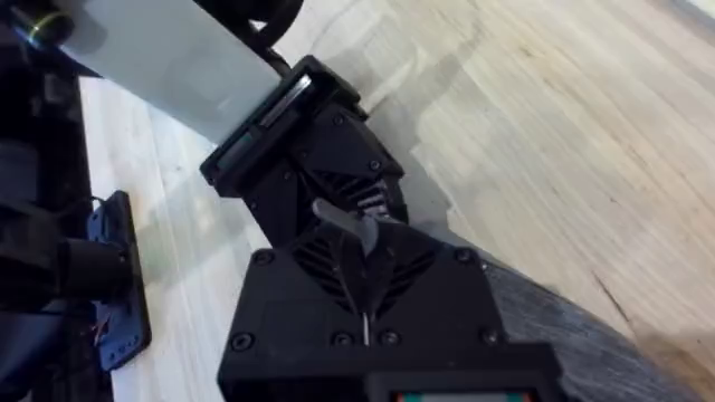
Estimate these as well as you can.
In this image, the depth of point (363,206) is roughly 23.8 cm.
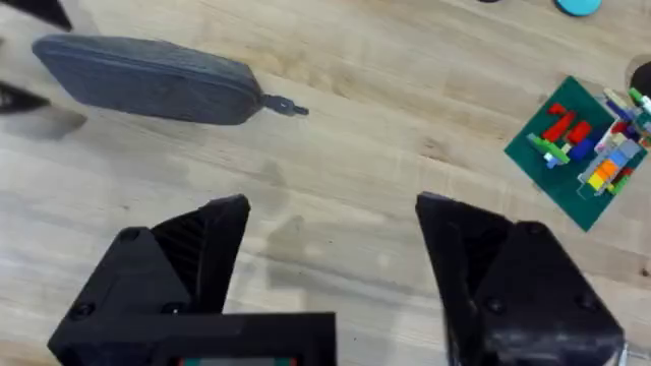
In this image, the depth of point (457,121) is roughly 51.1 cm.
